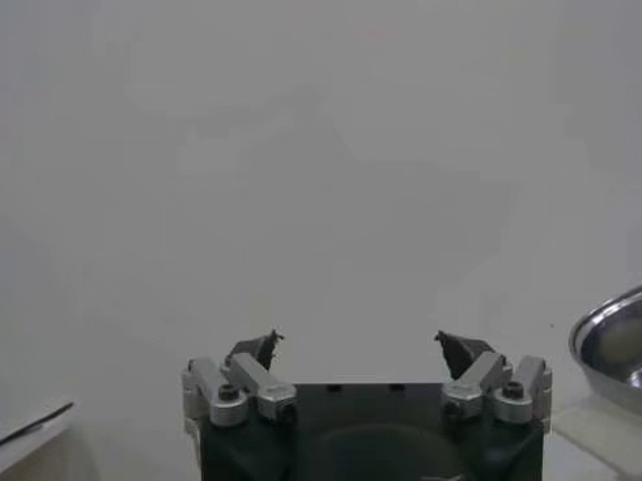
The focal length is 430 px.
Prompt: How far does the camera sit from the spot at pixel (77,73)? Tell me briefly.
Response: Approximately 25.2 inches.

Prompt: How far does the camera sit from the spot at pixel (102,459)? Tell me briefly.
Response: Approximately 27.5 inches.

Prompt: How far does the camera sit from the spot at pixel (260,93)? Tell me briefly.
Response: Approximately 25.0 inches.

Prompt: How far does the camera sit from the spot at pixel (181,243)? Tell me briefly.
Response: Approximately 26.0 inches.

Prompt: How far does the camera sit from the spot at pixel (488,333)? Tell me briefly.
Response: Approximately 26.4 inches.

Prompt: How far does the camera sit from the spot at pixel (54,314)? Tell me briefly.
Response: Approximately 26.6 inches.

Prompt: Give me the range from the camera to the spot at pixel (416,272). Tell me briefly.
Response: I'd estimate 26.0 inches.

